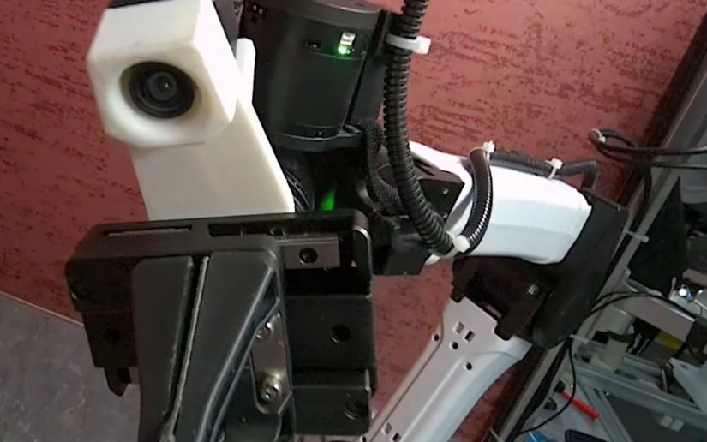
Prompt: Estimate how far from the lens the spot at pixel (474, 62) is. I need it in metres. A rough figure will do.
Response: 0.74

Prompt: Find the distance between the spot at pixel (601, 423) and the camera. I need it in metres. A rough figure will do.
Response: 1.17

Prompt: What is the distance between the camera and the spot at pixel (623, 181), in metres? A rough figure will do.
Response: 0.80

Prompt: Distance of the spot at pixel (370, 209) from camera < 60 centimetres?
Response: yes

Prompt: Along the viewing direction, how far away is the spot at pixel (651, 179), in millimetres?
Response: 767

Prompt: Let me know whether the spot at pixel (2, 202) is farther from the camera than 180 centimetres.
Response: no

